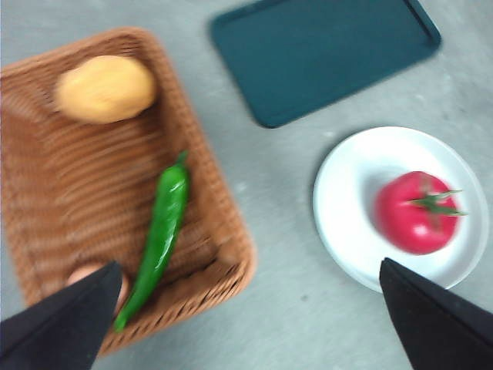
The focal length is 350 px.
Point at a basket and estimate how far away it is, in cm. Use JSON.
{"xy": [79, 181], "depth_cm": 38.3}
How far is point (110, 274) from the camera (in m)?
0.11
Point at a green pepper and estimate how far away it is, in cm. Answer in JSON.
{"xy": [172, 193], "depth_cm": 34.8}
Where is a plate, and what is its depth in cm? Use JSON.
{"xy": [379, 154], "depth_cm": 40.8}
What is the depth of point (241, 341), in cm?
35.7
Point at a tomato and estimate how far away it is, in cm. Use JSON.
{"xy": [417, 212], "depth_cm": 34.0}
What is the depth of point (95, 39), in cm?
36.3
